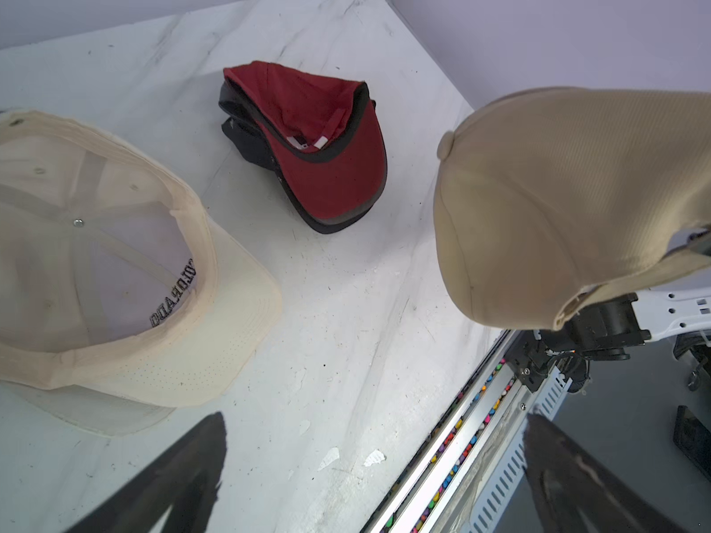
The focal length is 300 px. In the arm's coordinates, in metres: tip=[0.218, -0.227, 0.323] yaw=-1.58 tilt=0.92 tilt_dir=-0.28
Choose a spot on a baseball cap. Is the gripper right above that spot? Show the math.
Baseball cap: at (113, 296)
Going straight down, the gripper lands at: (292, 408)
Gap right in the picture ~ -0.201 m
Gap up in the picture ~ 0.105 m
Picture right, in the arm's axes = (cos(yaw), sin(yaw)) = (cos(-1.58), sin(-1.58)) = (-0.009, -1.000)
Picture up, in the arm's axes = (-sin(yaw), cos(yaw)) = (1.000, -0.009)
Move = gap right * picture right + gap up * picture up = -0.201 * (-0.009, -1.000) + 0.105 * (1.000, -0.009) = (0.107, 0.200) m
New position = tip + move = (0.218, -0.227) + (0.107, 0.200) = (0.325, -0.027) m
Distance to move = sqrt(0.107**2 + 0.200**2) = 0.227 m
Lined up (within 0.02 m)? 0.227 >= 0.02, so no
